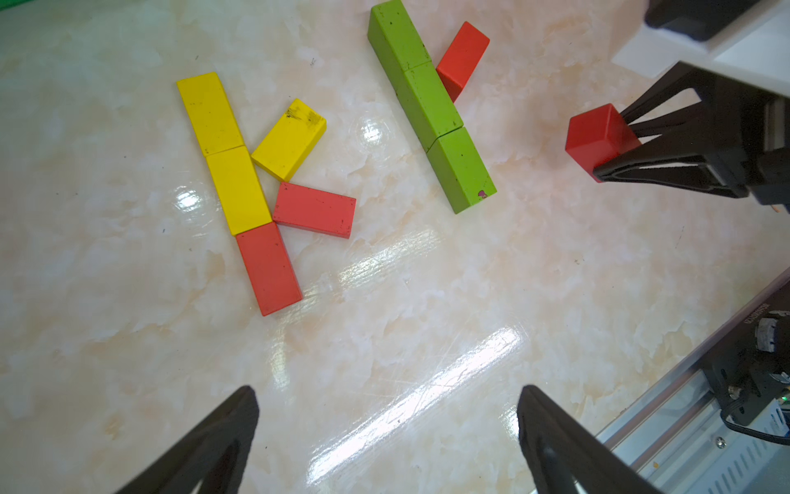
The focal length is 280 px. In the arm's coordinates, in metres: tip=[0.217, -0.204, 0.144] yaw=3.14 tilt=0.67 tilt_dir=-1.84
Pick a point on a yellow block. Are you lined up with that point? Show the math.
Yellow block: pixel (288, 139)
Where the gripper would land, going straight down: (356, 339)
Error right in the picture: about -0.058 m
Error up in the picture: about 0.148 m
Picture right, in the arm's axes = (cos(yaw), sin(yaw)) = (cos(3.14), sin(3.14)) = (-1.000, 0.002)
Picture up, in the arm's axes = (-sin(yaw), cos(yaw)) = (-0.002, -1.000)
Move = error right * picture right + error up * picture up = -0.058 * (-1.000, 0.002) + 0.148 * (-0.002, -1.000) = (0.058, -0.148) m
New position = tip + move = (0.217, -0.204) + (0.058, -0.148) = (0.275, -0.352) m
Distance to move = sqrt(0.058^2 + (-0.148)^2) = 0.159 m
Lined up (within 0.02 m)? 0.159 >= 0.02, so no
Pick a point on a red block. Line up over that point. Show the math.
Red block: pixel (314, 209)
Where the gripper would land, going straight down: (356, 339)
Error right in the picture: about -0.036 m
Error up in the picture: about 0.095 m
Picture right, in the arm's axes = (cos(yaw), sin(yaw)) = (cos(3.14), sin(3.14)) = (-1.000, 0.002)
Picture up, in the arm's axes = (-sin(yaw), cos(yaw)) = (-0.002, -1.000)
Move = error right * picture right + error up * picture up = -0.036 * (-1.000, 0.002) + 0.095 * (-0.002, -1.000) = (0.036, -0.095) m
New position = tip + move = (0.217, -0.204) + (0.036, -0.095) = (0.253, -0.299) m
Distance to move = sqrt(0.036^2 + (-0.095)^2) = 0.102 m
Lined up before the move (within 0.02 m)? 0.102 >= 0.02, so no
